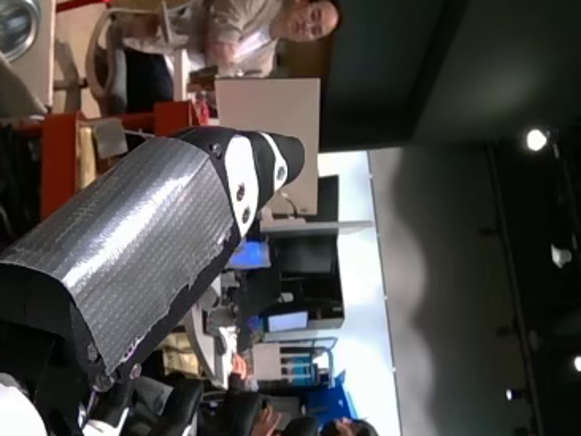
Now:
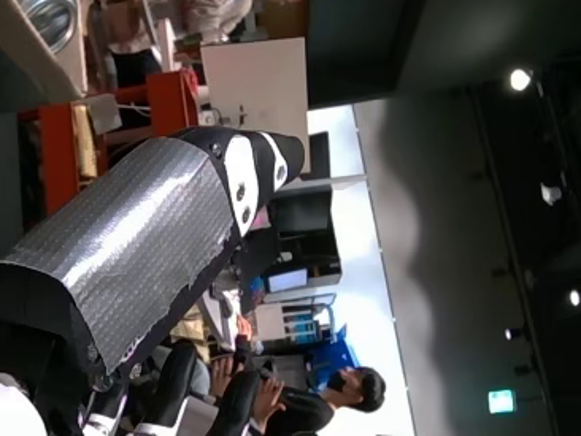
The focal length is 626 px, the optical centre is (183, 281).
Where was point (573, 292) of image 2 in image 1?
[578, 357]
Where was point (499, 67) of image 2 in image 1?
[516, 126]
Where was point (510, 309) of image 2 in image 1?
[512, 370]
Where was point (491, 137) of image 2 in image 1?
[504, 194]
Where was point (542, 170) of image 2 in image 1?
[552, 231]
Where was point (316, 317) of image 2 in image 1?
[315, 361]
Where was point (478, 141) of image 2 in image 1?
[490, 198]
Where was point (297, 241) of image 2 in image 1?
[299, 283]
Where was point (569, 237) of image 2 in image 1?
[576, 300]
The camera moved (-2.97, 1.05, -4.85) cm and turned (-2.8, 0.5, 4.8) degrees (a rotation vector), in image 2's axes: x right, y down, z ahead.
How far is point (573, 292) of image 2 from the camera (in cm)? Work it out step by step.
Match in image 1: (578, 357)
Lens distortion: small
Without the rotation = (578, 357) rotated by (2.8, -0.5, -4.8) degrees = (573, 293)
Parallax in y = 293 − 292 = 1 px, too small to triangulate
Estimated depth ≈ 529.3 cm
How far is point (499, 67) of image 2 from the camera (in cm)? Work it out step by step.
Match in image 1: (516, 126)
Lens distortion: small
Without the rotation = (516, 126) rotated by (2.8, -0.5, -4.8) degrees = (498, 66)
Parallax in x = 498 − 499 = -1 px, too small to triangulate
Estimated depth ≈ 550.9 cm
